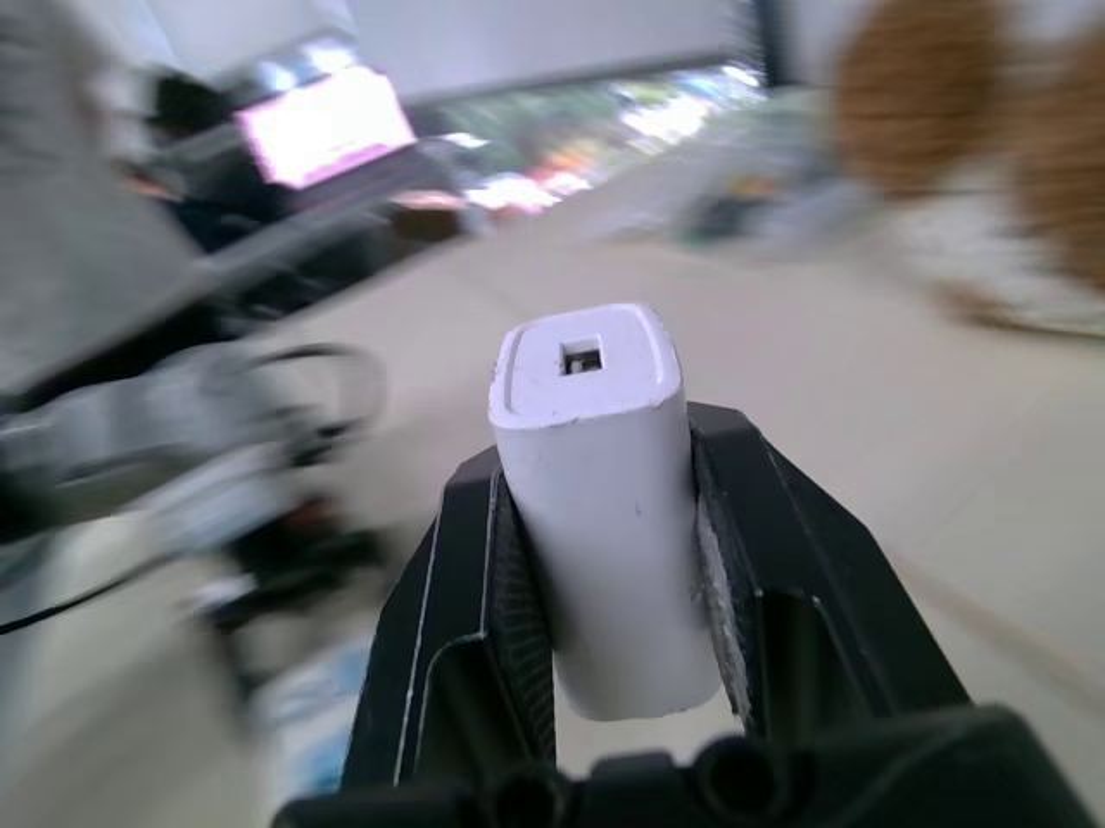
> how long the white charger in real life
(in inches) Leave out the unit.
2.1
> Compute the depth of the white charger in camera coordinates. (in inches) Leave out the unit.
2.9
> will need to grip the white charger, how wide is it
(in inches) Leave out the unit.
0.8
